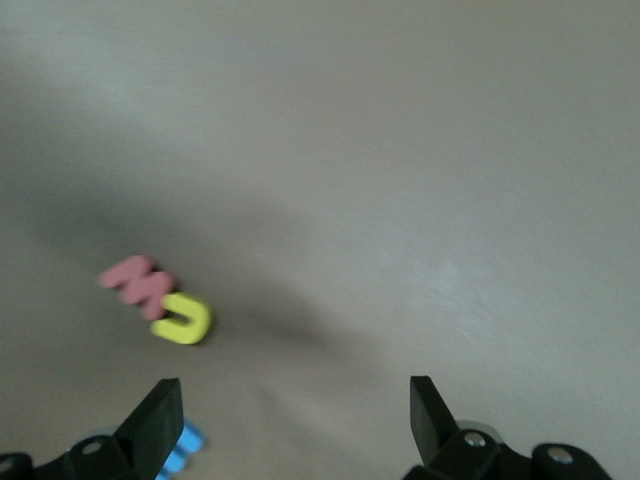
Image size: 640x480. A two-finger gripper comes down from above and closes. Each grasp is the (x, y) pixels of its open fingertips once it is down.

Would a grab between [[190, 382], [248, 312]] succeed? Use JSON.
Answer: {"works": false, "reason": "misses"}

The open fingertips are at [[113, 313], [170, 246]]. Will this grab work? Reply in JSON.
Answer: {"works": true}

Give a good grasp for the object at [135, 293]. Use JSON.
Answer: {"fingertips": [[112, 239], [209, 364]]}

